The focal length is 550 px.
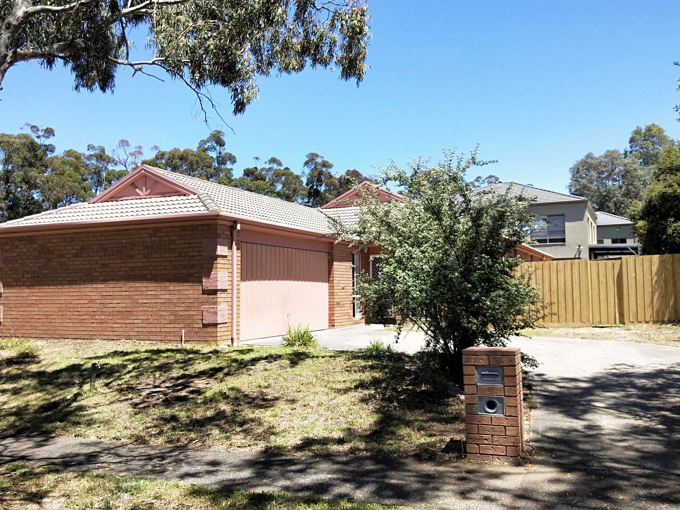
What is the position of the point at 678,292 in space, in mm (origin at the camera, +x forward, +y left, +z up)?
(15355, -9476, -1040)

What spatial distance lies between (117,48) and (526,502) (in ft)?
34.2

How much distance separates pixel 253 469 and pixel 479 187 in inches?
209

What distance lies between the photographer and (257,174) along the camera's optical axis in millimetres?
54379

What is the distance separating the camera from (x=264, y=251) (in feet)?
45.7

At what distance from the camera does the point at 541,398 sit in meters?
7.77

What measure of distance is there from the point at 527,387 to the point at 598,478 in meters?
3.57

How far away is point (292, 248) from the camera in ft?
49.5

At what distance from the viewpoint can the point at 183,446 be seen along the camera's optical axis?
21.0 ft

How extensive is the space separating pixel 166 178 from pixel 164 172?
2.14 ft

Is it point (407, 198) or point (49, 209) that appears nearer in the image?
point (407, 198)

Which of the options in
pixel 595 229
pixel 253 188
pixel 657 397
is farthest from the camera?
pixel 253 188

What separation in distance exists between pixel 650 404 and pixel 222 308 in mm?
8323

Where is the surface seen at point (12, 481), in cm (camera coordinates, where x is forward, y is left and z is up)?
(515, 308, -213)

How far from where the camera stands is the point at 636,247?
34.3 metres

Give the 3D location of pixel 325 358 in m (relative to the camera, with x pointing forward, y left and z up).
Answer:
(9.86, 0.26, -1.85)

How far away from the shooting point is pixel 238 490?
4.81 metres

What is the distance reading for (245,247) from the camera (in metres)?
13.2

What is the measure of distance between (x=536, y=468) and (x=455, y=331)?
2.86 metres

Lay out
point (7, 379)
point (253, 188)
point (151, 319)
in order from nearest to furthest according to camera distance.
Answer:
point (7, 379) → point (151, 319) → point (253, 188)

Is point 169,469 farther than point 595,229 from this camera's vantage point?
No

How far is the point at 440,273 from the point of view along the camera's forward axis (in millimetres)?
7574

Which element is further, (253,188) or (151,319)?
(253,188)
